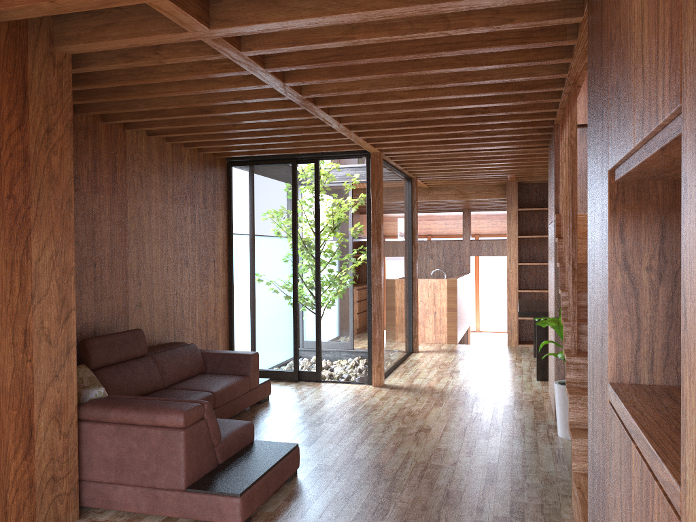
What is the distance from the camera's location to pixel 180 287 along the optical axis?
5.45 m

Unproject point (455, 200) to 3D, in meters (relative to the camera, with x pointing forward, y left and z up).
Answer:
(9.04, -1.46, 0.96)

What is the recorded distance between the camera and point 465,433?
436cm

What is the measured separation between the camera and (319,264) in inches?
241

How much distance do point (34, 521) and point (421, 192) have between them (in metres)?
7.23

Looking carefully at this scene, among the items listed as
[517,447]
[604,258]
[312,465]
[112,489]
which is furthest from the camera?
[517,447]

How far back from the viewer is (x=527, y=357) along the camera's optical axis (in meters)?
7.49

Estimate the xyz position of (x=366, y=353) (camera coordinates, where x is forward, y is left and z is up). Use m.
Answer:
(8.11, -0.12, -1.20)

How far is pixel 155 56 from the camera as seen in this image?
305 centimetres

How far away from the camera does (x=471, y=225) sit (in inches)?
436

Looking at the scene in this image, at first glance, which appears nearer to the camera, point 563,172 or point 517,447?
point 517,447

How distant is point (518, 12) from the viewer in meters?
2.59

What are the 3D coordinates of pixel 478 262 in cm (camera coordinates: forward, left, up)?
(1311, -262, 5)

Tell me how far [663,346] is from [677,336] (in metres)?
0.05

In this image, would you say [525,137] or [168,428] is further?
[525,137]

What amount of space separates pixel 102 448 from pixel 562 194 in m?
3.36

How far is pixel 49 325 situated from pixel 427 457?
2.36m

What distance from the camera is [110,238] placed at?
178 inches

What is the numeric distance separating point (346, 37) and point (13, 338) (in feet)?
6.55

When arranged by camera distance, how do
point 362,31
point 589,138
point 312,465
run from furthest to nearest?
point 312,465 → point 362,31 → point 589,138

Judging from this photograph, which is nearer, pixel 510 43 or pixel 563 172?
pixel 510 43

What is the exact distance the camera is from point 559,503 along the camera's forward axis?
314 cm

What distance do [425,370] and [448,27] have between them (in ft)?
15.3
